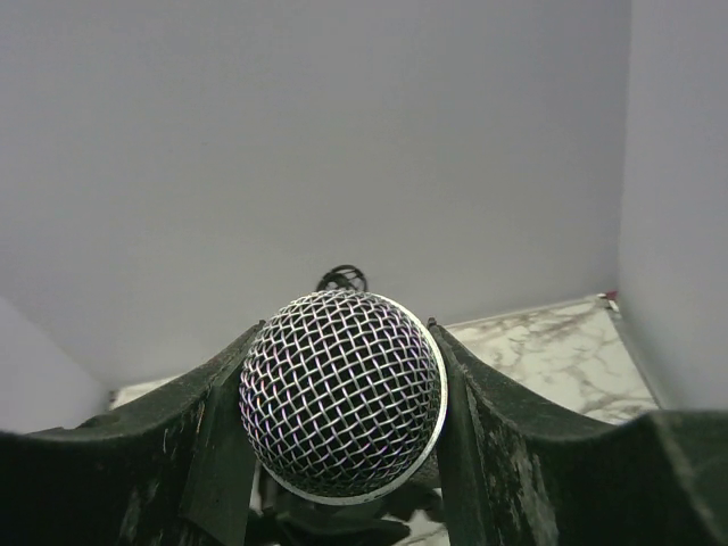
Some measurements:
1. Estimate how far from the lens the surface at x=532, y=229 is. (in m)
I'd estimate 0.789 m.
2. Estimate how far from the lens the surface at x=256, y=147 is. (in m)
I'd estimate 0.702 m.
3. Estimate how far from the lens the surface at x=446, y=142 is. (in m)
I'd estimate 0.690 m.
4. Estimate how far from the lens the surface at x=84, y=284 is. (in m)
I'd estimate 0.895 m.
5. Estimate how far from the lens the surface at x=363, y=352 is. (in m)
I'd estimate 0.103 m.
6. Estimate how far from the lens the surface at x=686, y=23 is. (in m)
I'd estimate 0.485 m.
